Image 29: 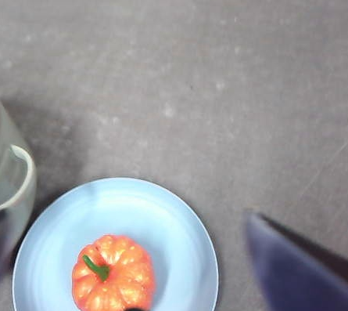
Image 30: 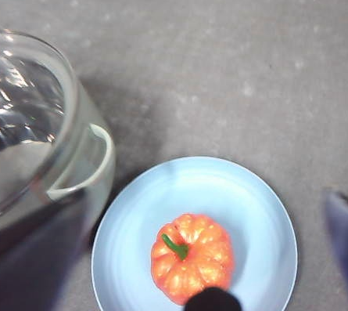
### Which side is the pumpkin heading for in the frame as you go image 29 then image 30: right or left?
Right.

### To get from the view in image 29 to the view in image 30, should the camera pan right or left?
Left.

